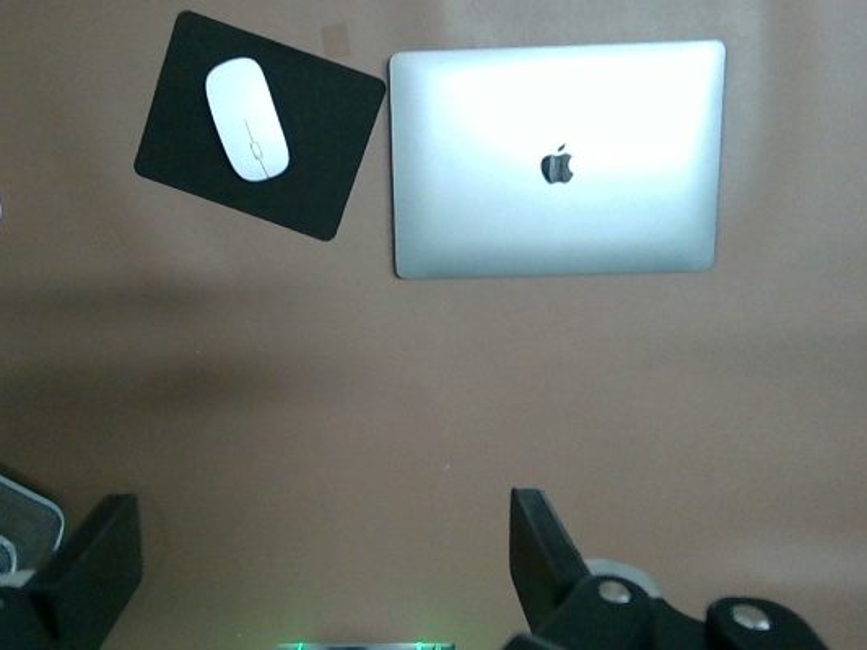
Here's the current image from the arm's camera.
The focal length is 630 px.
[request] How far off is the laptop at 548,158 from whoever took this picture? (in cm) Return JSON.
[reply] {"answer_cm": 58.6}
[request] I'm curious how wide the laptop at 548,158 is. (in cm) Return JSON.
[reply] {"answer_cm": 20.9}
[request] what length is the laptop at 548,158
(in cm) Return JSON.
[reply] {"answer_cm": 30.2}
